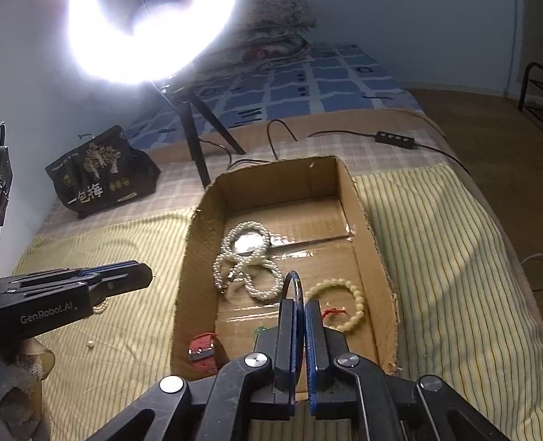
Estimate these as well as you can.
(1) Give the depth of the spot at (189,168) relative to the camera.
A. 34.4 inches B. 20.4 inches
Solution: B
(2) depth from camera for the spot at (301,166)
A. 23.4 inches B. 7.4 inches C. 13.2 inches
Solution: C
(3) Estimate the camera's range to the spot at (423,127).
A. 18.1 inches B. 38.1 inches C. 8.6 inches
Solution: A
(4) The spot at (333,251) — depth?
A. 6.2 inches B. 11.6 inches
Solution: B
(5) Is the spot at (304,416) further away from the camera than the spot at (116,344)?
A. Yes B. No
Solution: B
